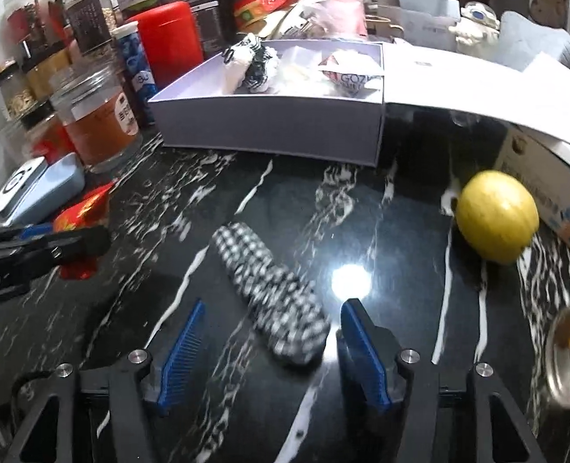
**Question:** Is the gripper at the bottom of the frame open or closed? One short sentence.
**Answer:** The gripper is open.

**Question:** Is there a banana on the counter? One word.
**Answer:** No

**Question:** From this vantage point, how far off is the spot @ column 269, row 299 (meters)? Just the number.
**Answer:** 0.135

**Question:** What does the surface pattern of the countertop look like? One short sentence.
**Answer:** It's black with white marble-like veins.

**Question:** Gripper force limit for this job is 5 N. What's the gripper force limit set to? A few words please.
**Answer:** 5 N

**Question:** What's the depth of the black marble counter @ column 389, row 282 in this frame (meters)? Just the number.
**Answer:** 0.149

